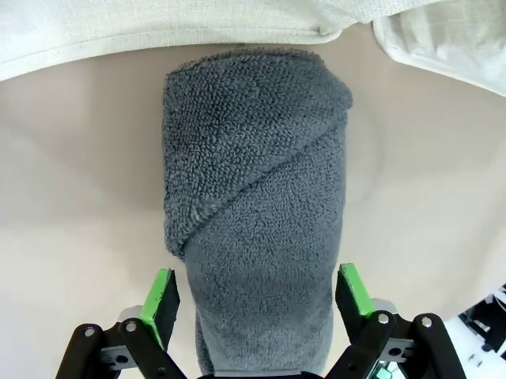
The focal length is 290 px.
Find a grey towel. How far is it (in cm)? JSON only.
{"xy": [253, 214], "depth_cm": 10.9}
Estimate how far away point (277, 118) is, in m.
0.102
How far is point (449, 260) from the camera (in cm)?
26.3
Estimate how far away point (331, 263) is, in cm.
12.7
